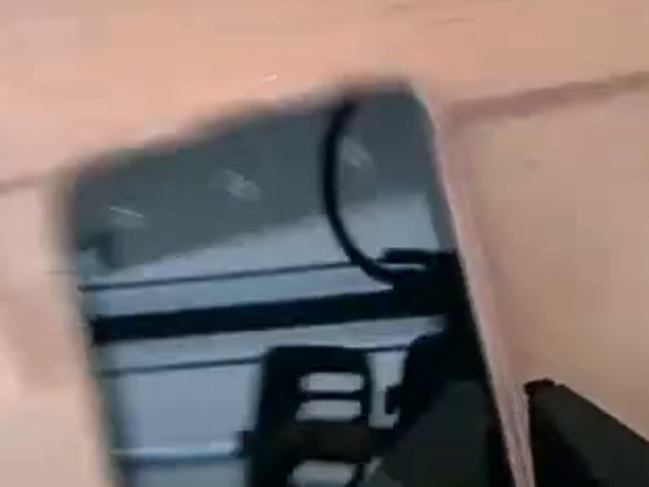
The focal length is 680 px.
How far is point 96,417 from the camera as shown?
13.8cm

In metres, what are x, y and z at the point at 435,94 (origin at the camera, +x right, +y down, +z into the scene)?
(0.020, -0.027, 0.123)

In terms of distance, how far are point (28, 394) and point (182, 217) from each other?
47 mm

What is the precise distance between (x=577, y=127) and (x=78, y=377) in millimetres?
106

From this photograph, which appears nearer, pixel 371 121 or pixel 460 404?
pixel 460 404

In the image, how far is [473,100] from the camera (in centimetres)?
12.1

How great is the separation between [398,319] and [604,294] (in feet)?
0.12

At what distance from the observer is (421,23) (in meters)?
0.12

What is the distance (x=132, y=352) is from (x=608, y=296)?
90 mm

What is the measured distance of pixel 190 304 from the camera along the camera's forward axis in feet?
0.44

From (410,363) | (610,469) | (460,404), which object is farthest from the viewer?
(410,363)

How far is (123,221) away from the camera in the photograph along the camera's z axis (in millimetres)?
138

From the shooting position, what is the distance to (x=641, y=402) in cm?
10.9

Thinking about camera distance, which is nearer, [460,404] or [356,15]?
[460,404]

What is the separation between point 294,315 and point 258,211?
20mm

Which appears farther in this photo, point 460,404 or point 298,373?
point 298,373

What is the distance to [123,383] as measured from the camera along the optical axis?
0.14 metres

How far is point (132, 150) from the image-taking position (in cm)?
13.8

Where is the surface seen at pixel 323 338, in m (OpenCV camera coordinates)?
(0.000, 0.018, 0.126)

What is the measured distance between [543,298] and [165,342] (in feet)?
0.23

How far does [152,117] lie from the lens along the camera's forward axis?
0.14 metres

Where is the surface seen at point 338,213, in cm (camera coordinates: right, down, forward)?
(0.3, -0.5, 12.6)

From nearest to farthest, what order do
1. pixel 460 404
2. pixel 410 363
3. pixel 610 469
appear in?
pixel 610 469
pixel 460 404
pixel 410 363
